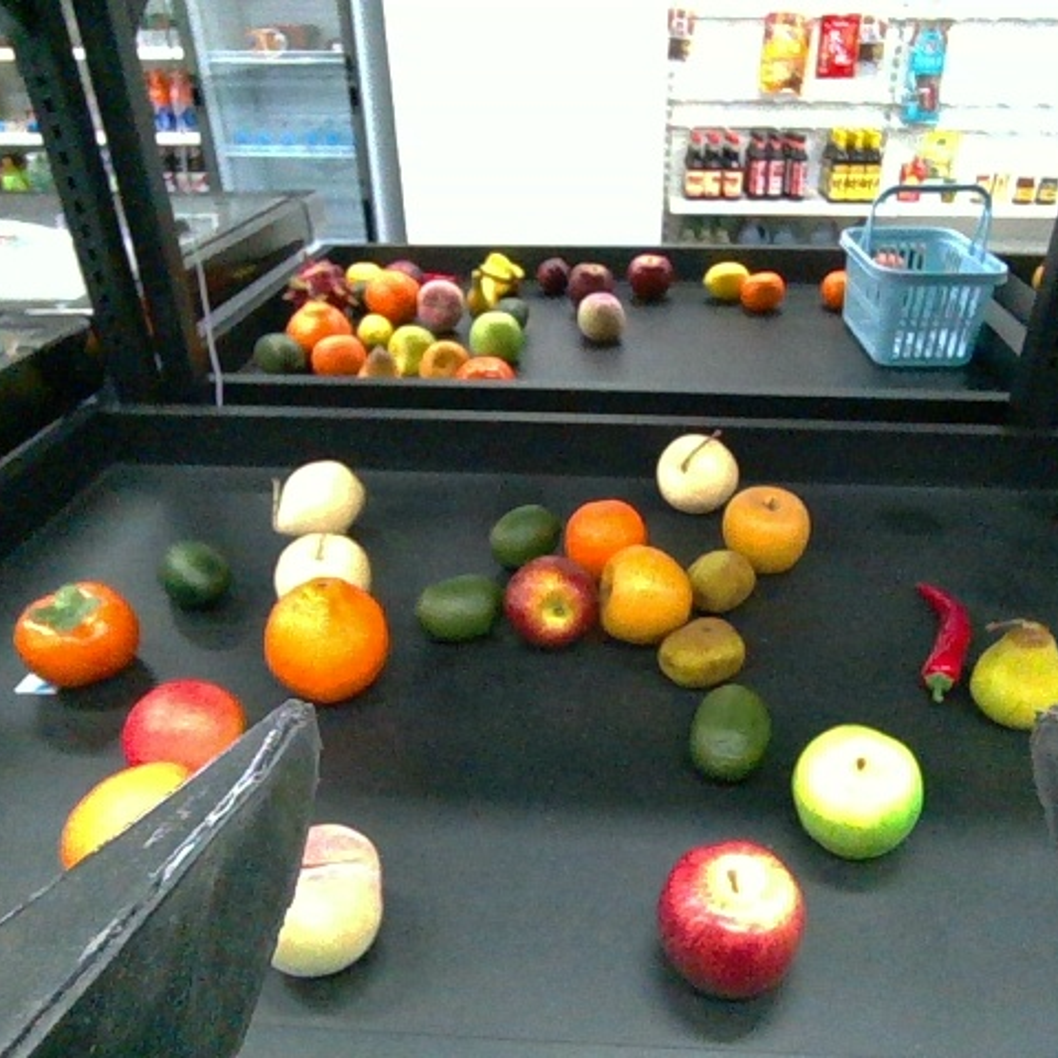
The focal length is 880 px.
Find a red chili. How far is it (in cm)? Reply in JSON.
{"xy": [942, 666], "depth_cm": 72.6}
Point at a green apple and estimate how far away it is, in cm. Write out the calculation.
Location: (858, 794)
Edge pixels: (799, 763), (915, 821)
Size in pixels = √((915 − 799)² + (821 − 763)²) = 130 px
Real size ≈ 8.2 cm
Depth = focal length × real size ÷ size in pixels = 880 × 8.2 ÷ 130 = 55.5 cm
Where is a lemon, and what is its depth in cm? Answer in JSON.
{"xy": [726, 276], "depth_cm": 175.0}
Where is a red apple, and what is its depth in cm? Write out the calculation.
Location: (732, 915)
Edge pixels: (731, 840), (731, 997)
Size in pixels = 997 − 840 = 157 px
Real size ≈ 8.5 cm
Depth = focal length × real size ÷ size in pixels = 880 × 8.5 ÷ 157 = 47.6 cm
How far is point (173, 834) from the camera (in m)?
0.07
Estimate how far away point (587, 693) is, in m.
0.73
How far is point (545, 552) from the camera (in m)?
0.89
